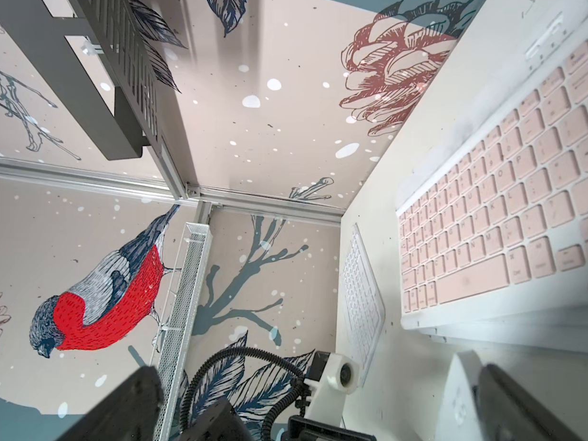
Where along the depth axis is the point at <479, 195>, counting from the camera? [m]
0.210 m.
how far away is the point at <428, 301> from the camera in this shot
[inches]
10.5 in.
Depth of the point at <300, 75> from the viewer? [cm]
47.4 cm.
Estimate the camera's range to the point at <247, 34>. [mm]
426 mm.
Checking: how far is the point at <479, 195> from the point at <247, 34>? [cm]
36.1 cm.
